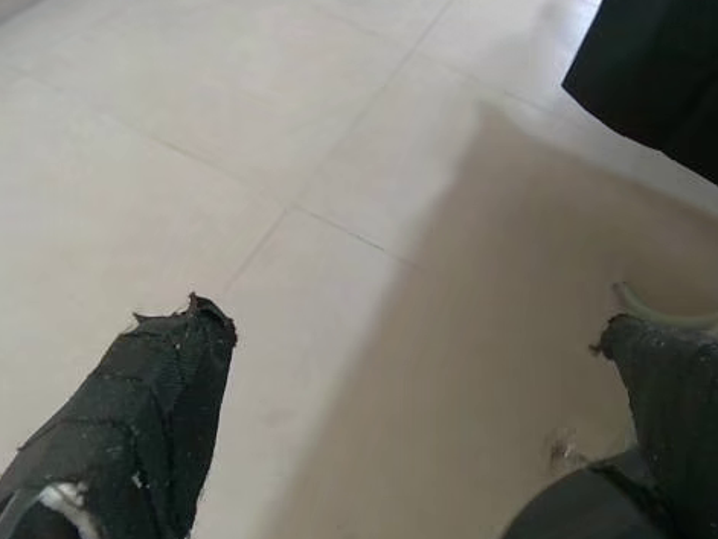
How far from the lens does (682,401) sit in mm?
82

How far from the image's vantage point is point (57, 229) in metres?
0.901

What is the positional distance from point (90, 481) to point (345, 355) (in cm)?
83.1

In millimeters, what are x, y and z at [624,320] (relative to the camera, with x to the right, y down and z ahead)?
(46, 9, 106)

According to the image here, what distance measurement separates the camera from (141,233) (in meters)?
0.922

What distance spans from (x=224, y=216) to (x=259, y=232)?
58 millimetres

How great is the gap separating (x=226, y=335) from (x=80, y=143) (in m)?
0.997

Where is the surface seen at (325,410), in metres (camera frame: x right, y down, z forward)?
(-0.044, 0.190, 0.845)

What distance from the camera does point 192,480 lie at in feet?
0.278

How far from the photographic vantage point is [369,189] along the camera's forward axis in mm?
1051

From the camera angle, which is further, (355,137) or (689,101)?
(355,137)

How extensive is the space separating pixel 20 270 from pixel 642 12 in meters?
0.900

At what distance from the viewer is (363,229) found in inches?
39.43

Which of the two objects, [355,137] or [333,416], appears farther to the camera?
[355,137]

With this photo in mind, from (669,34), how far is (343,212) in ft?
1.738

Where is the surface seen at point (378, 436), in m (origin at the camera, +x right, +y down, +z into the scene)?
(0.027, 0.223, 0.838)

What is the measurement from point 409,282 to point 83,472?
90.9 cm

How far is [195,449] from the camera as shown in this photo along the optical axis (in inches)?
3.37

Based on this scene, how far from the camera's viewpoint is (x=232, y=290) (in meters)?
0.904

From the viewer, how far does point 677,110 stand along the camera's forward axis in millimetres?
847
